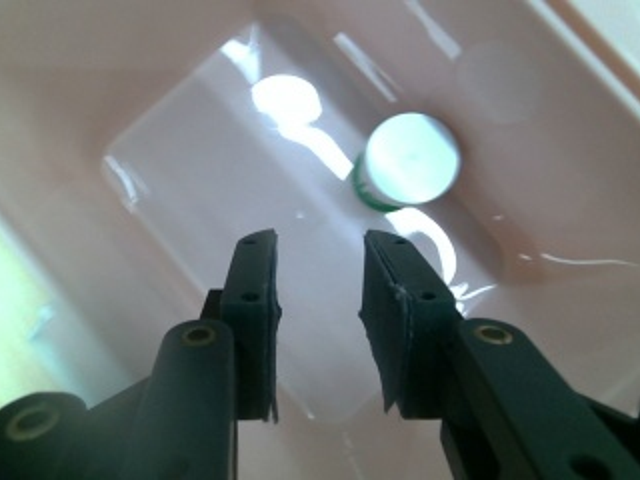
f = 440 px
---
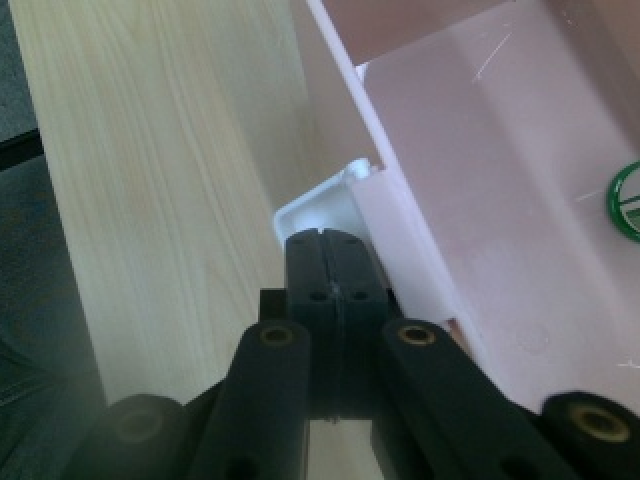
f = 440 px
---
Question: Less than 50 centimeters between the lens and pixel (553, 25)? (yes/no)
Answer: Yes

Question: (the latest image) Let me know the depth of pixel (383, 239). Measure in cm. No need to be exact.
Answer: 9 centimeters

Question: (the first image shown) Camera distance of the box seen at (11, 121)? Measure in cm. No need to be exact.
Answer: 16 centimeters

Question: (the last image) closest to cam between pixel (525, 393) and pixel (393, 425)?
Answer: Pixel (393, 425)

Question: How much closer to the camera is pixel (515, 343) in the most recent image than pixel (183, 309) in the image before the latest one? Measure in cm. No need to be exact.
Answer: 4 centimeters

